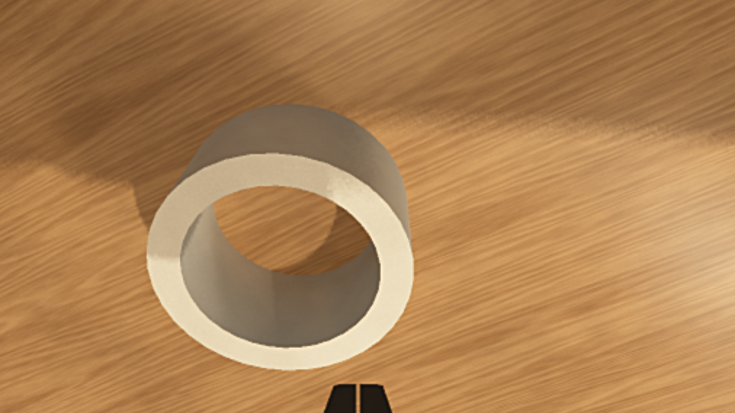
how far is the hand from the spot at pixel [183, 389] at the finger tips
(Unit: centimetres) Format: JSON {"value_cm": 21.2}
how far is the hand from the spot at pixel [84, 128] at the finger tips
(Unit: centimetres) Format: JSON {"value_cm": 17.2}
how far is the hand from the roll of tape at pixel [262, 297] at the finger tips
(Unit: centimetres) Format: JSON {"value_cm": 12.7}
